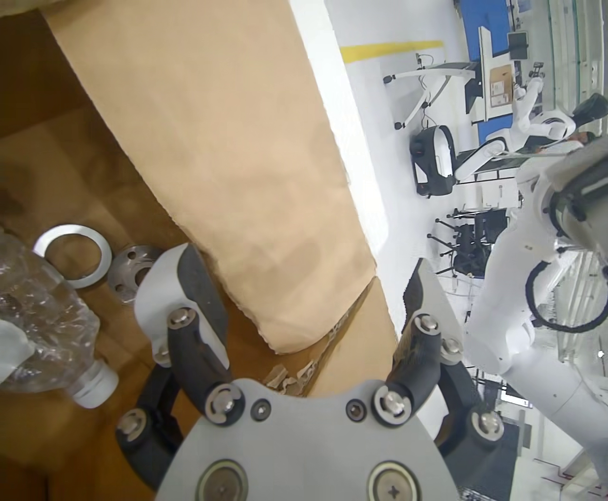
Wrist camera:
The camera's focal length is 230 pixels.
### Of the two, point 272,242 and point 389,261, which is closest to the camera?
point 272,242

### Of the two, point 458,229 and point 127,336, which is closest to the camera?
point 127,336

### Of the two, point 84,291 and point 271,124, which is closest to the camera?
point 271,124

